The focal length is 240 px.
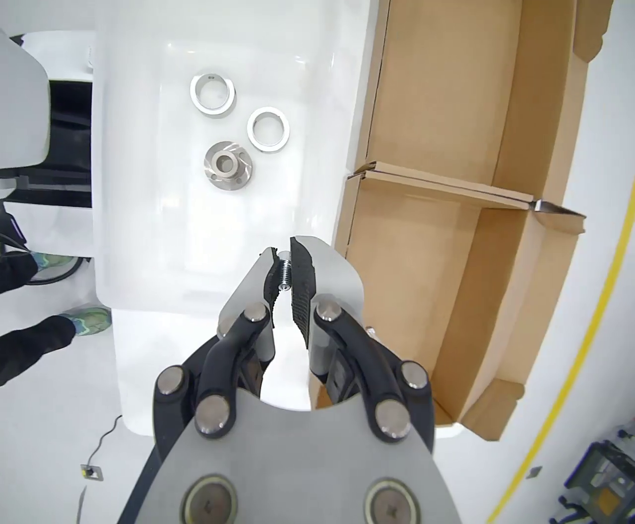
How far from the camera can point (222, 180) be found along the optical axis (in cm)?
28.6

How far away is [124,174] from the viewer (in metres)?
0.28

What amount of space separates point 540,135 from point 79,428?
1986mm

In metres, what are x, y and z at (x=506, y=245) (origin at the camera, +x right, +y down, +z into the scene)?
(0.255, -0.007, 0.292)

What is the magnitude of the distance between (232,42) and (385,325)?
41.2 centimetres

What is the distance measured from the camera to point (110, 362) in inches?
41.29

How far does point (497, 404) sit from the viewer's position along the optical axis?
1.255 ft

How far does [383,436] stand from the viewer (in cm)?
5.3

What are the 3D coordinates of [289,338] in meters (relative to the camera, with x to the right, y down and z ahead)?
(-0.025, 0.126, 0.346)

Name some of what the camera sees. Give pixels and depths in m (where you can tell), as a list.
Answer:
- hub [229, 164]: 0.278 m
- rings [213, 92]
- small threaded bolt [285, 277]

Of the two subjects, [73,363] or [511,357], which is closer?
[511,357]

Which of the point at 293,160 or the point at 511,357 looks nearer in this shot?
the point at 293,160

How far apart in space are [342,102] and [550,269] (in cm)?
47.4

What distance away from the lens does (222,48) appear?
0.26m

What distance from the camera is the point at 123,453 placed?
1.17m

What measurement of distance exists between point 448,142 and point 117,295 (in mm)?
481

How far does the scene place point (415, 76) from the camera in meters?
0.28

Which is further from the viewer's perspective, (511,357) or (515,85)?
(511,357)
